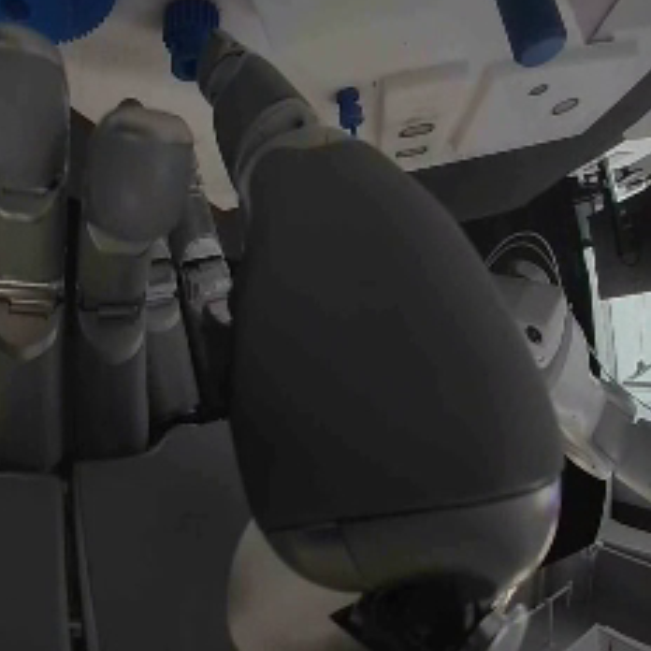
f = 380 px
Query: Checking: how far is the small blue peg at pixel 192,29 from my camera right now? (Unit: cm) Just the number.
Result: 10.5
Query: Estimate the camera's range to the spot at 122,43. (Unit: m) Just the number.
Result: 0.116
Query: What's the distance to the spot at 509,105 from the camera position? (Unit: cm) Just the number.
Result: 22.0
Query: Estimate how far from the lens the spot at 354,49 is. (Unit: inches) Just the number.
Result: 6.1
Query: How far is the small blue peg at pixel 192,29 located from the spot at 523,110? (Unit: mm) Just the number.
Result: 233
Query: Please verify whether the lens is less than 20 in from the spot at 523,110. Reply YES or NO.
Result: YES
